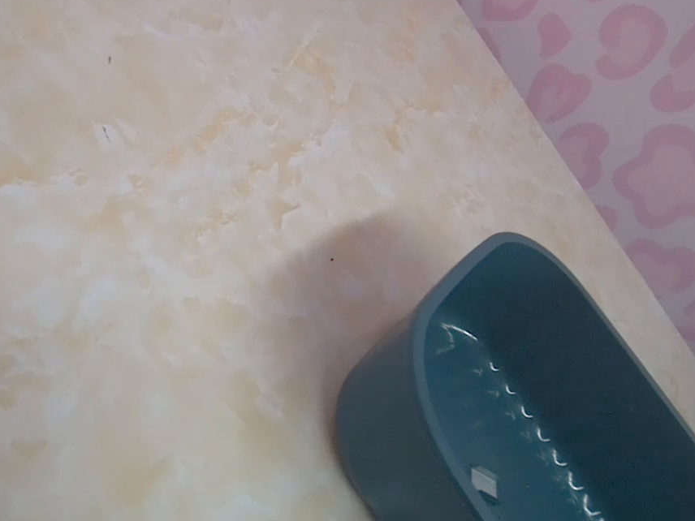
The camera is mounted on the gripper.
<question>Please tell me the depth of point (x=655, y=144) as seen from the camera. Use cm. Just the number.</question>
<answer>61.7</answer>
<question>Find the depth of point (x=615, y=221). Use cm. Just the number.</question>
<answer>64.5</answer>
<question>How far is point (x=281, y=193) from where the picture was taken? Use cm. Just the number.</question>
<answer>31.4</answer>
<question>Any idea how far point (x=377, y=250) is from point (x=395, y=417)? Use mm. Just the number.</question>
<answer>143</answer>
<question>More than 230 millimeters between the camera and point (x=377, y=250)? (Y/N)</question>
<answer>Y</answer>
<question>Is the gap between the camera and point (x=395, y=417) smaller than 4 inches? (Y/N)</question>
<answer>N</answer>
